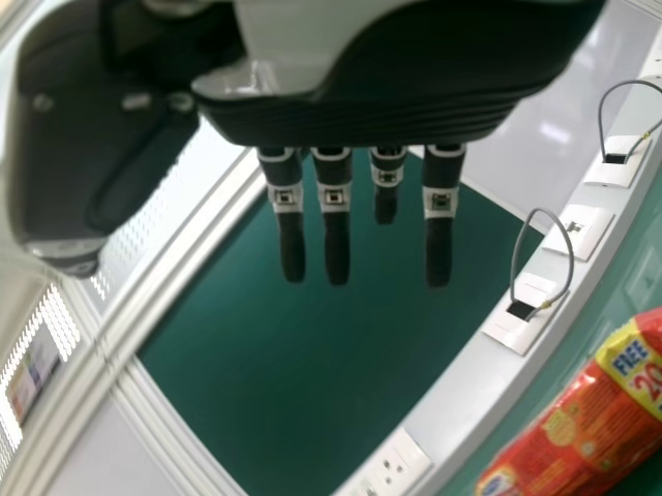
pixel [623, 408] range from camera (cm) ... 12.1
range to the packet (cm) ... 12.9
